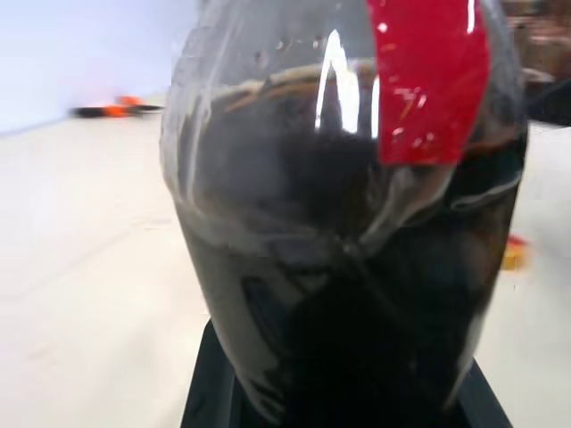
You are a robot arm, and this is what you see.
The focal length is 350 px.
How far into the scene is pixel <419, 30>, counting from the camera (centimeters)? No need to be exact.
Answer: It's roughly 12 centimeters from the lens.
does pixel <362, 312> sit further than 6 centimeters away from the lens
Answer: yep
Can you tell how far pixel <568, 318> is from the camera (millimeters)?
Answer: The camera is 196 millimeters from pixel <568, 318>.
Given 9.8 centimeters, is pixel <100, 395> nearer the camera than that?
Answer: nope
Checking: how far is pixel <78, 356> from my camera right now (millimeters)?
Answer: It's 181 millimeters away.
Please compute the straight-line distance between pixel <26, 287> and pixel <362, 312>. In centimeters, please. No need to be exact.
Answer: It comes to 23 centimeters.
